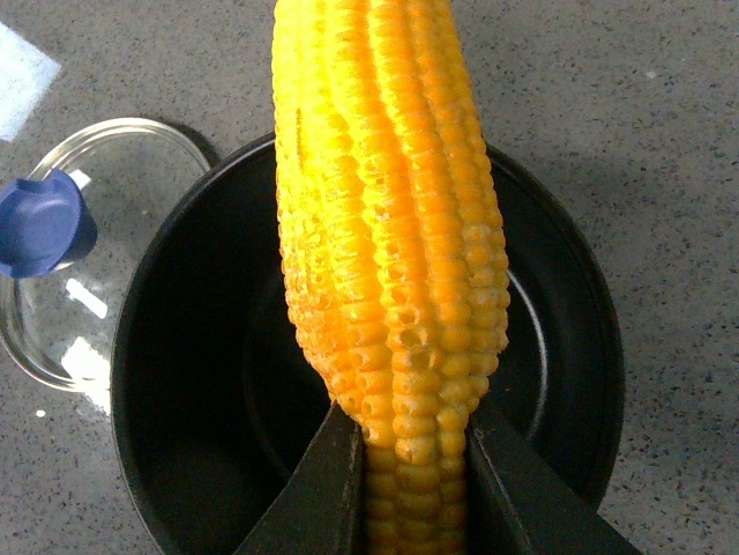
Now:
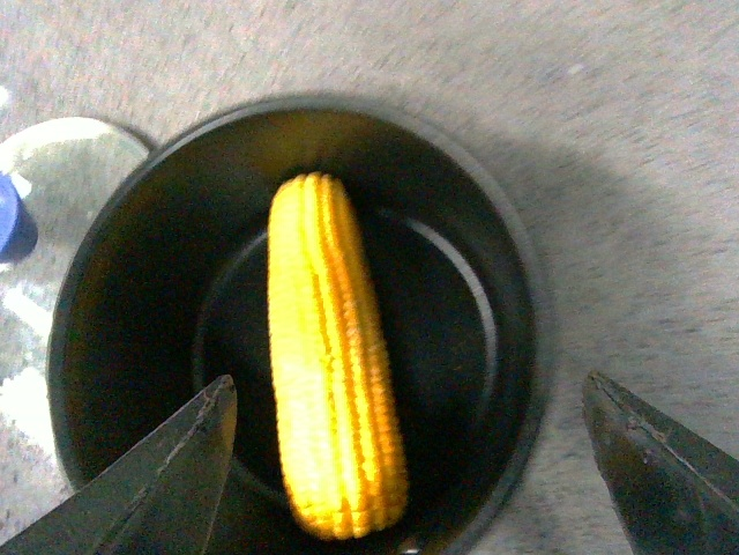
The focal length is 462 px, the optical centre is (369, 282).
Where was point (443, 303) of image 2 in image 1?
hidden
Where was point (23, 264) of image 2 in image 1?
[84, 259]
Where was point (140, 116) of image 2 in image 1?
[193, 114]
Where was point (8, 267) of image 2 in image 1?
[69, 260]
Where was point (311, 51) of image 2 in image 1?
hidden
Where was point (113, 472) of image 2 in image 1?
on the gripper
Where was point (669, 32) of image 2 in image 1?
out of view
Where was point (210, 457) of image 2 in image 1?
on the gripper
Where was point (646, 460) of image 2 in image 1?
on the gripper
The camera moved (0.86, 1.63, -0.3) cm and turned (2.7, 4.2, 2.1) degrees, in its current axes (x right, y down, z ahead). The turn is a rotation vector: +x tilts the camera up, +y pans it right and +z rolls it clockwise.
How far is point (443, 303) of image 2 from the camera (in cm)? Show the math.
Match in image 1: hidden, so can't triangulate
Depth ~ 21.7 cm
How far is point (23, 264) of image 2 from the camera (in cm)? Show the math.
Match in image 1: (84, 259)
Lens distortion: small
With the camera's turn undone = (84, 259) rotated by (-2.7, -4.2, -2.1) degrees = (35, 292)
Shift in y = 292 - 264 = 28 px
Pixels from centre = 292 - 282 = 10 px
Depth = (focal length * move down - pixels from centre * move ahead) / shift = (462 * 1.63 - 10 * (-0.3)) / 28 = (753.06 - (-3)) / 28 = 756.06 / 28 = 27.0 cm
